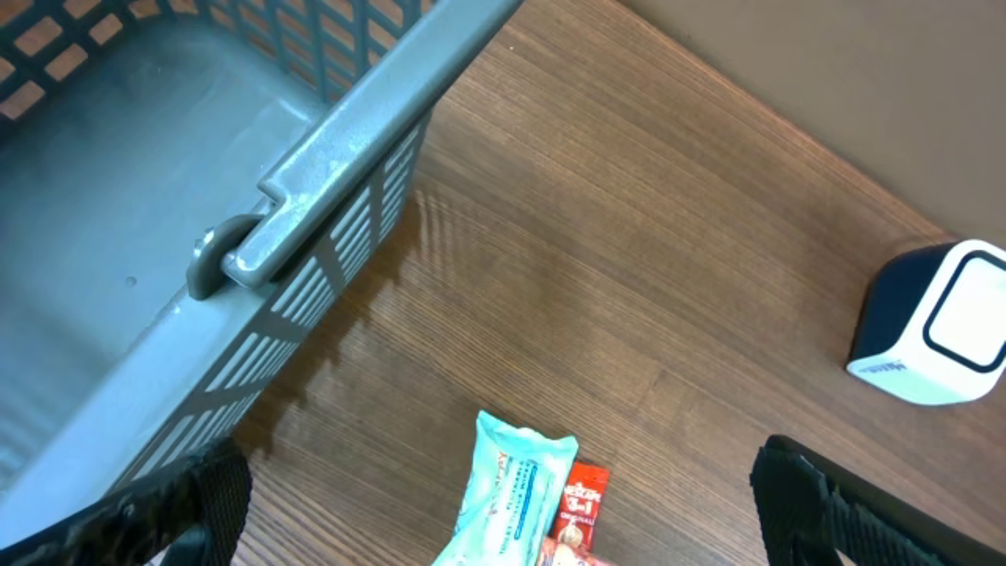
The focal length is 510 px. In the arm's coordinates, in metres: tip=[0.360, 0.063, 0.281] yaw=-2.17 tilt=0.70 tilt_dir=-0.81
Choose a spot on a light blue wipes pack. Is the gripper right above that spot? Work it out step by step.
Light blue wipes pack: at (522, 463)
Spot straight below the gripper: (431, 418)
Error right in the picture ≈ 0.067 m
Error up in the picture ≈ -0.031 m
Picture right, in the arm's axes = (cos(yaw), sin(yaw)) = (cos(-2.17), sin(-2.17)) = (-0.564, -0.826)
Picture up, in the arm's axes = (-sin(yaw), cos(yaw)) = (0.826, -0.564)
Move = error right · picture right + error up · picture up = 0.067 · (-0.564, -0.826) + (-0.031) · (0.826, -0.564) = (-0.063, -0.038) m
New position = tip + move = (0.360, 0.063) + (-0.063, -0.038) = (0.297, 0.025) m
Distance to move = √((-0.063)² + (-0.038)²) = 0.074 m
Lined up (within 0.02 m)? 0.074 ≥ 0.02, so no
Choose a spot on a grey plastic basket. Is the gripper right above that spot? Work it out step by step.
Grey plastic basket: at (173, 118)
Spot straight below the gripper: (431, 418)
Error right in the picture ≈ -0.195 m
Error up in the picture ≈ 0.208 m
Picture right, in the arm's axes = (cos(yaw), sin(yaw)) = (cos(-2.17), sin(-2.17)) = (-0.564, -0.826)
Picture up, in the arm's axes = (-sin(yaw), cos(yaw)) = (0.826, -0.564)
Move = error right · picture right + error up · picture up = -0.195 · (-0.564, -0.826) + 0.208 · (0.826, -0.564) = (0.282, 0.044) m
New position = tip + move = (0.360, 0.063) + (0.282, 0.044) = (0.642, 0.107) m
Distance to move = √(0.282² + 0.044²) = 0.285 m
Lined up (within 0.02 m)? 0.285 ≥ 0.02, so no
